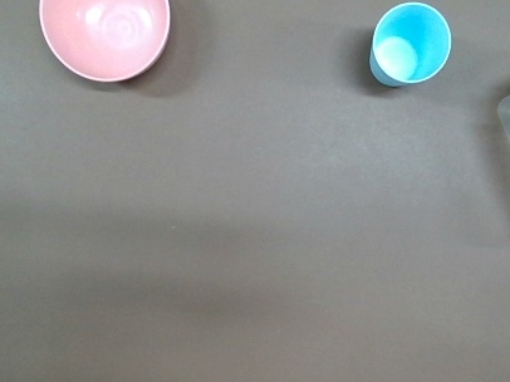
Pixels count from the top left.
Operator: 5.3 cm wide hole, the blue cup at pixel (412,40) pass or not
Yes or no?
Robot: No.
